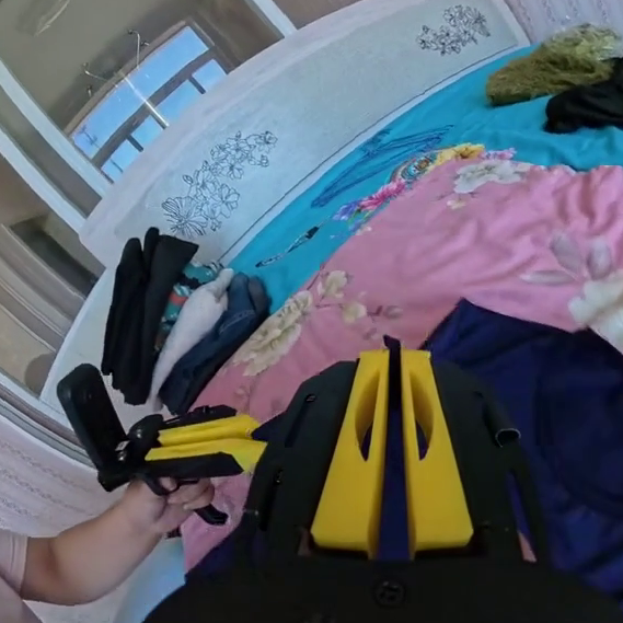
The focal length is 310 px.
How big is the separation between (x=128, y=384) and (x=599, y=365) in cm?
76.9

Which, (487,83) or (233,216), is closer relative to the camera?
(487,83)

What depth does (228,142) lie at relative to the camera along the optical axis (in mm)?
957

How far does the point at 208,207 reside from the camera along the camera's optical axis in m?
1.02

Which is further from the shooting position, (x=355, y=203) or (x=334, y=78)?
(x=334, y=78)

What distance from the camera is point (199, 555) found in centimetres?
35.3

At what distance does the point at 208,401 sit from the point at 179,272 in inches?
10.22

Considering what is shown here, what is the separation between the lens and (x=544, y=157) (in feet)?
1.24

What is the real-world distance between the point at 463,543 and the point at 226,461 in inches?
6.58

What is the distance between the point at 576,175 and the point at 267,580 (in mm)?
517

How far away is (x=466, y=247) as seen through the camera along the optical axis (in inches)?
13.82

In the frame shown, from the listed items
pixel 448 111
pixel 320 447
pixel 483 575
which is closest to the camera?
pixel 483 575

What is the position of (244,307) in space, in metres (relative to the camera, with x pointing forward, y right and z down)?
(0.639, -0.139, -0.010)

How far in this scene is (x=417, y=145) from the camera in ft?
2.57

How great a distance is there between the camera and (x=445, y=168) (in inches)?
21.94

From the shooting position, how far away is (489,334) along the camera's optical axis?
25.9 cm

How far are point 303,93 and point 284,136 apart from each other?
170 millimetres

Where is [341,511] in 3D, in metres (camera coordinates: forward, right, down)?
(0.059, 0.005, 0.044)

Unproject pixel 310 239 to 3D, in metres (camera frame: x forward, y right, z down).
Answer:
(0.791, -0.007, -0.185)

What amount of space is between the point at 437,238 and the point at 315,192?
69.3 centimetres

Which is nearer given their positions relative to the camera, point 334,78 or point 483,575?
point 483,575

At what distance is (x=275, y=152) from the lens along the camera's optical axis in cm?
99.4

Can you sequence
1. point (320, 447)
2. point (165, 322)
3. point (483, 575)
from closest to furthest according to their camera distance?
point (483, 575), point (320, 447), point (165, 322)
